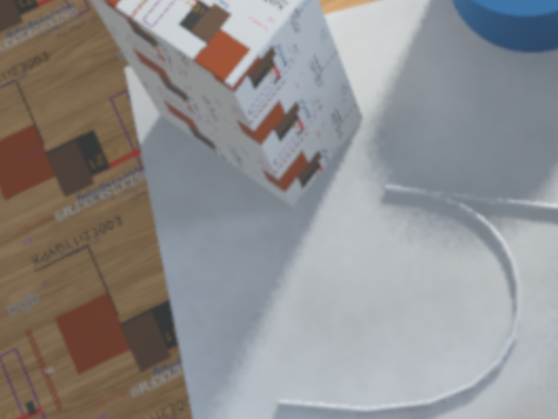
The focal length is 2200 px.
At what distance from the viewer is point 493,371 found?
3.715 ft

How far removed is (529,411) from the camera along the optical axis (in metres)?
1.124

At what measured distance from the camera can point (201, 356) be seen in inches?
45.89

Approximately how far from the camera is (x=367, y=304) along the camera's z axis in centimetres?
115.9

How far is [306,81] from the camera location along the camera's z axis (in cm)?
110.0

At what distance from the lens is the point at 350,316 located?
115.8 centimetres

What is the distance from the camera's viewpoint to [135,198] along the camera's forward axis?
1981 mm

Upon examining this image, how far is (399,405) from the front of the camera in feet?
3.720

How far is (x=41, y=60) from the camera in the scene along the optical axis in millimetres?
2045
